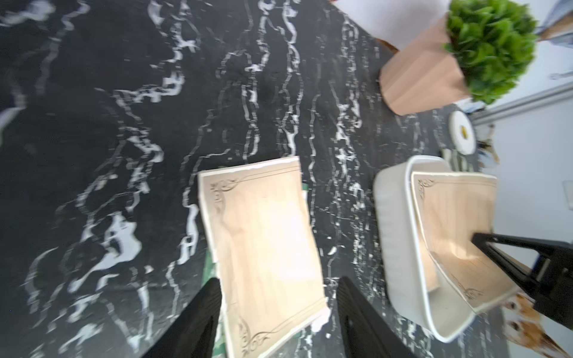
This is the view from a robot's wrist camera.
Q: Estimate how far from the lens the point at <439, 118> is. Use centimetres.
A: About 52.5 centimetres
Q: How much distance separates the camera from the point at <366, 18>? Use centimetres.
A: About 41.4 centimetres
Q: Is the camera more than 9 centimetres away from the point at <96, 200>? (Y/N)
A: Y
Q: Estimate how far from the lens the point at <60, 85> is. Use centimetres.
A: About 16.3 centimetres
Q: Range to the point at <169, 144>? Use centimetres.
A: About 19.7 centimetres
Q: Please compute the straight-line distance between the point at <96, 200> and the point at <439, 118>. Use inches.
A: About 27.3 inches
